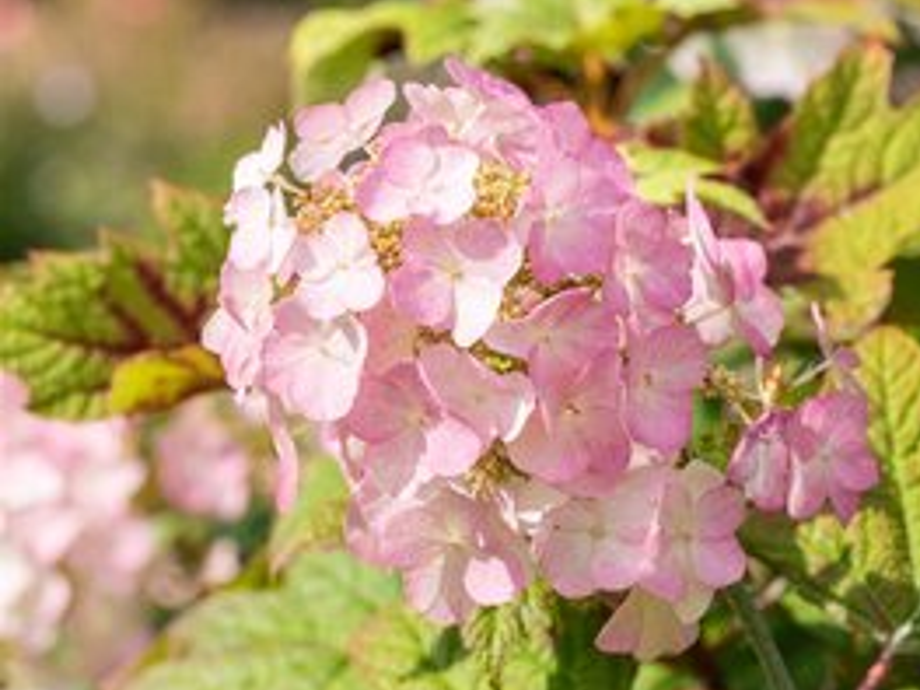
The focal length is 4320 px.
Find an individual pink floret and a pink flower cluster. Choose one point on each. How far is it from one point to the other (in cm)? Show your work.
Individual pink floret: at (729, 288), depth ≈ 97.4 cm
Pink flower cluster: at (512, 352), depth ≈ 92.4 cm
Gap across the image ≈ 5.1 cm
Depth gap = 97.4 - 92.4 = 5.0 cm
Distance = √(gap across the image² + depth gap²) = √(5.1² + 5.0²) = 7.1 cm
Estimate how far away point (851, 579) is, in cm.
103.1
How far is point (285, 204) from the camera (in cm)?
98.6
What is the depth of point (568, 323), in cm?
93.0
